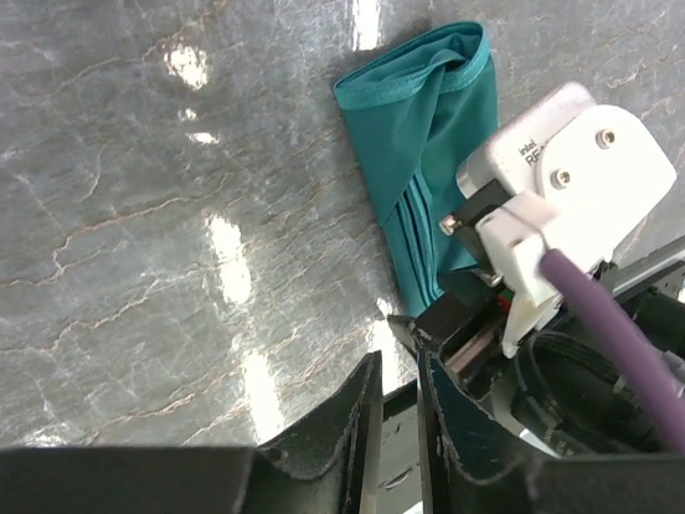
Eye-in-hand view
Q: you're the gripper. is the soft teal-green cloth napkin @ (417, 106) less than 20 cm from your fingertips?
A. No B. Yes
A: B.
